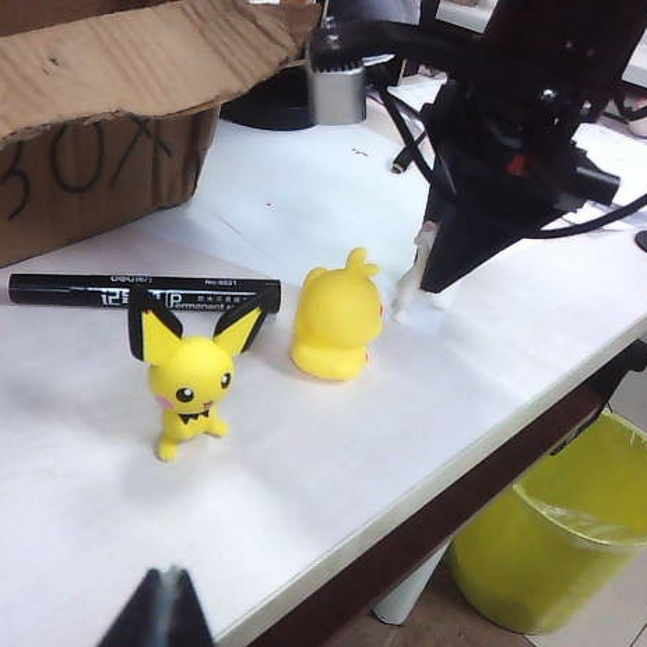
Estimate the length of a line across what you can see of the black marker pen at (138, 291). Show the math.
Real size ≈ 13.7 cm
Edges: (8, 288), (279, 296)
Size in pixels = √((279 − 8)² + (296 − 288)²) = 271 px
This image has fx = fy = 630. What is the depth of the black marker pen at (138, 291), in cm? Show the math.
Depth = focal length × real size ÷ size in pixels = 630 × 13.7 ÷ 271 = 31.8 cm
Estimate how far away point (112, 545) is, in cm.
22.4
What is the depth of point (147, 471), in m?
0.250
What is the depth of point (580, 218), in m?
0.455
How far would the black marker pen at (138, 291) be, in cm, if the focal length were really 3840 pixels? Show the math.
Depth = focal length × real size ÷ size in pixels = 3840 × 13.7 ÷ 271 = 194.1 cm
